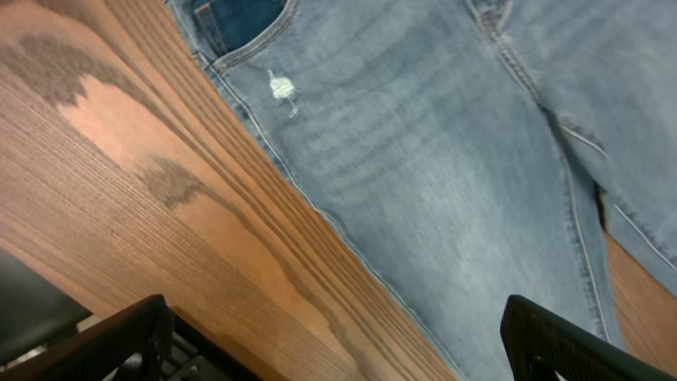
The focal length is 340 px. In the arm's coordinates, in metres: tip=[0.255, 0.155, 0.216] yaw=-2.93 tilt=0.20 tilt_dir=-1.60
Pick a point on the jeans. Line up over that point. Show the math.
Jeans: pixel (450, 116)
Going straight down, the gripper lands at: (326, 163)
Error right in the picture ~ 0.113 m
Error up in the picture ~ 0.043 m
Picture right, in the arm's axes = (cos(yaw), sin(yaw)) = (cos(-2.93), sin(-2.93)) = (-0.978, -0.210)
Picture up, in the arm's axes = (-sin(yaw), cos(yaw)) = (0.210, -0.978)
Move = error right * picture right + error up * picture up = 0.113 * (-0.978, -0.210) + 0.043 * (0.210, -0.978) = (-0.101, -0.066) m
New position = tip + move = (0.255, 0.155) + (-0.101, -0.066) = (0.154, 0.089) m
Distance to move = sqrt((-0.101)**2 + (-0.066)**2) = 0.121 m
Lined up to begin with (within 0.02 m)? 0.121 >= 0.02, so no
